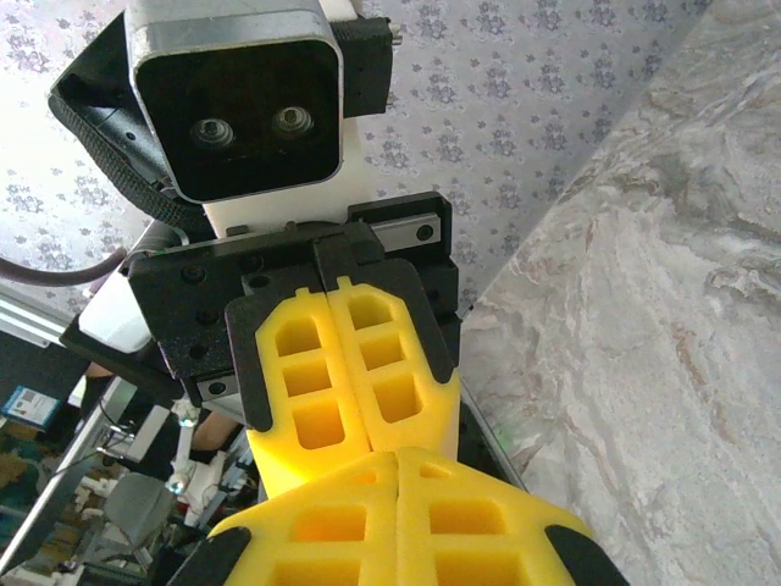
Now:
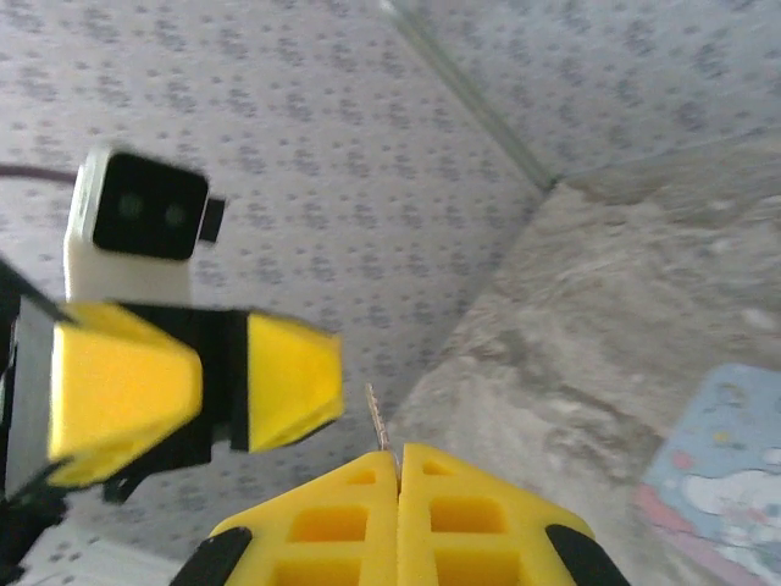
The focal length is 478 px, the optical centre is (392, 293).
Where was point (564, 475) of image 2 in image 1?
[727, 321]
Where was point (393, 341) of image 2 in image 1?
[519, 170]
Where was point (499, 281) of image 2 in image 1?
[657, 93]
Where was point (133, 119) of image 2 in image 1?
out of view
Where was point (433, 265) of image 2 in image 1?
[571, 77]
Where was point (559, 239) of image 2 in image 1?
[753, 27]
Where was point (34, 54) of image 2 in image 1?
out of view
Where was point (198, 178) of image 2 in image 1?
moved
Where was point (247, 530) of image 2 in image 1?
on the gripper
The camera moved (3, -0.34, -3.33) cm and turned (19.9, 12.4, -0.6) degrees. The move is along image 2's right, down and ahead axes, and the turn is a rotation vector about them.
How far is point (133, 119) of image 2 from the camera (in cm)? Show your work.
Match in image 1: out of view, so can't triangulate
Depth ~ 67.6 cm
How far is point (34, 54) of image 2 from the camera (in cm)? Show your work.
Match in image 1: out of view, so can't triangulate
Depth ~ 63.1 cm
